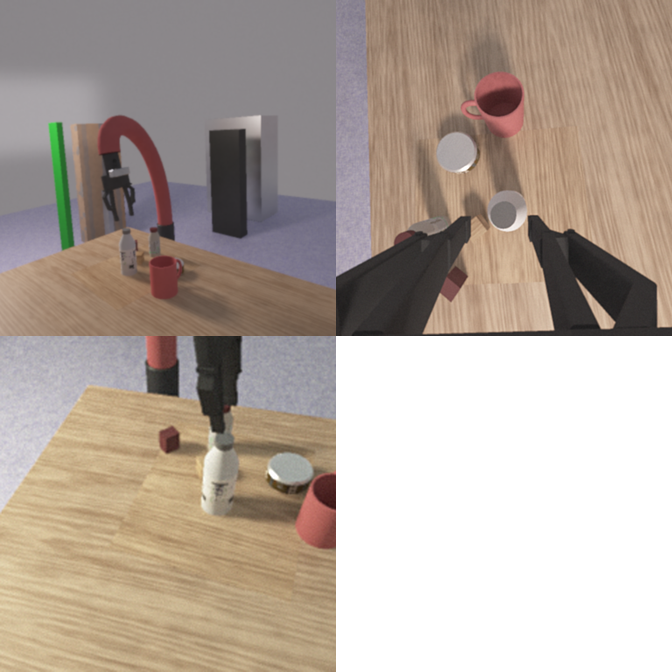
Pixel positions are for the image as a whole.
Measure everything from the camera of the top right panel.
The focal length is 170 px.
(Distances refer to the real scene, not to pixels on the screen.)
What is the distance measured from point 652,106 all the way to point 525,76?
0.279 meters

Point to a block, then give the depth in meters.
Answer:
(478, 227), 0.312 meters

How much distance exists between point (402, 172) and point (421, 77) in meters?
0.232

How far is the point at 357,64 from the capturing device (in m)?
1.416

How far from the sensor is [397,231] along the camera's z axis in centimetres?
36.4

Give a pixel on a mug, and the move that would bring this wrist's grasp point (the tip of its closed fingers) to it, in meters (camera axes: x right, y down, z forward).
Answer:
(498, 103), offset (-0.007, -0.196, 0.223)

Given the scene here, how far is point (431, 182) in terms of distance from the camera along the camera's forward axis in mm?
371

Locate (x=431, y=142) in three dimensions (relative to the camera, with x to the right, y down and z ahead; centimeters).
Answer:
(-16.2, -5.8, 38.4)

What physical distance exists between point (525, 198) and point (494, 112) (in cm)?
19.9

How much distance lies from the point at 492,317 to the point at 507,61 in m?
0.541

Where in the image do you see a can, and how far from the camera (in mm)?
(458, 152), 336 mm

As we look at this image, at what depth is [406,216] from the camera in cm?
36.6

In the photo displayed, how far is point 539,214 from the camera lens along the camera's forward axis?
1.100 feet

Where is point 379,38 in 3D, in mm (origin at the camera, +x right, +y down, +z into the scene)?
(-315, -330, 440)

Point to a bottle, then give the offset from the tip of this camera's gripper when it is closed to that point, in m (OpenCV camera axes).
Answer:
(507, 211), offset (0.008, -0.003, 0.040)

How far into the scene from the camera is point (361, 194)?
1.250 m

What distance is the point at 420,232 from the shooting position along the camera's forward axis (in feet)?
0.339

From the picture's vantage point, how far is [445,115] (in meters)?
0.390
